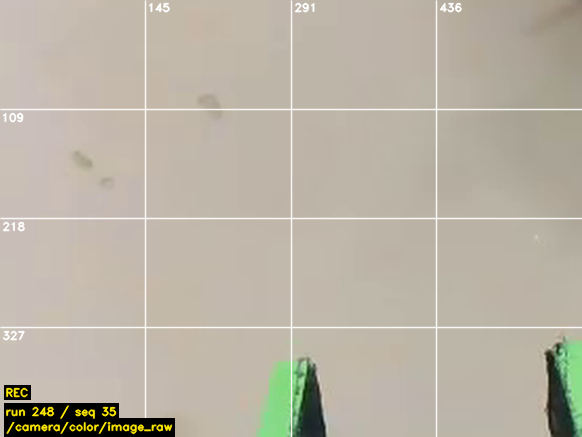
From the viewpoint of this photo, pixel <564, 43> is 350 mm away.
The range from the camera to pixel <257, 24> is 329 mm.
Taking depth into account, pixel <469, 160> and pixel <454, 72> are 42 mm apart.
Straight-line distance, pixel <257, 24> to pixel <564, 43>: 150 mm.
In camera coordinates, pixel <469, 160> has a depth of 328 mm.
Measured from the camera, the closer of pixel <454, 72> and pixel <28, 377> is pixel <28, 377>.
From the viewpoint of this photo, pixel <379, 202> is 318 mm away.
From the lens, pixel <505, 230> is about 323 mm away.
